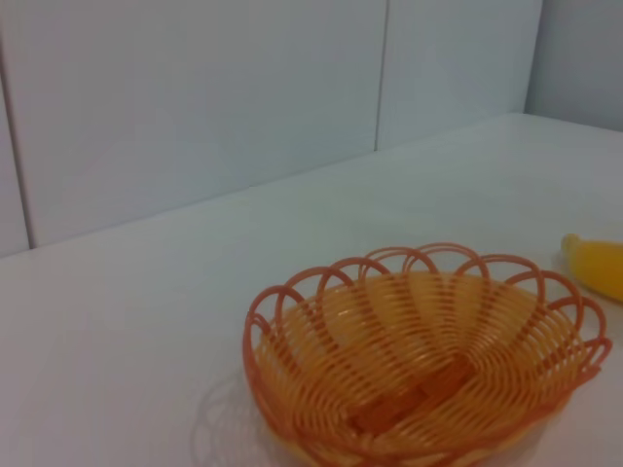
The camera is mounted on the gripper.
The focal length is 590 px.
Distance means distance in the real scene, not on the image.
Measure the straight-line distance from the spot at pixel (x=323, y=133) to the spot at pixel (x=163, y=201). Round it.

19 centimeters

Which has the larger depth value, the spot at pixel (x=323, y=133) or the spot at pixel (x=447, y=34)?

the spot at pixel (x=447, y=34)

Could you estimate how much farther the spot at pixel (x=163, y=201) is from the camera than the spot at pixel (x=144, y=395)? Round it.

20 centimeters

